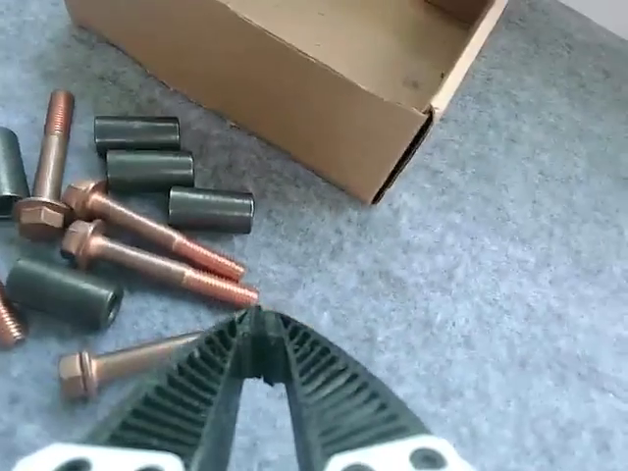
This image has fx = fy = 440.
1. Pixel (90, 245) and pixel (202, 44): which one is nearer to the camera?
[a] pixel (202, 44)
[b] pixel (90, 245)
b
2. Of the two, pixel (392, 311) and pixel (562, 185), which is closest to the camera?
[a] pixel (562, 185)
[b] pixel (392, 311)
b
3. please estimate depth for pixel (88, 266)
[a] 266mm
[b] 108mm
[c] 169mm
c
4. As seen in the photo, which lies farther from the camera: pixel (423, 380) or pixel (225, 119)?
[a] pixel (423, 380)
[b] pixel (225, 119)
b
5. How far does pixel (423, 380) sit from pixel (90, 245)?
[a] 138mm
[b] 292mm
a
